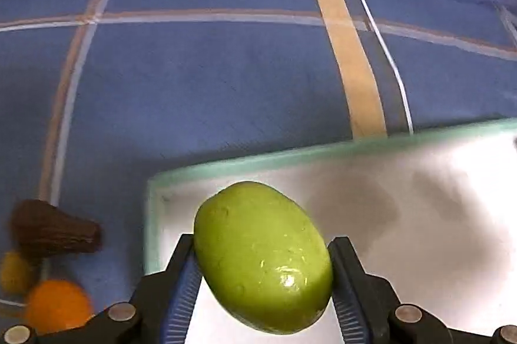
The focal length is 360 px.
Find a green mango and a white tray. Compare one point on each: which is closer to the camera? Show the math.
Green mango: pixel (262, 256), depth: about 9.0 cm
White tray: pixel (438, 213), depth: about 20.6 cm
Depths: 9.0 < 20.6
Closer: green mango
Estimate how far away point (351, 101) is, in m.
0.234
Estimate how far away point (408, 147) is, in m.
0.208
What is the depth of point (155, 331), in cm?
6.9
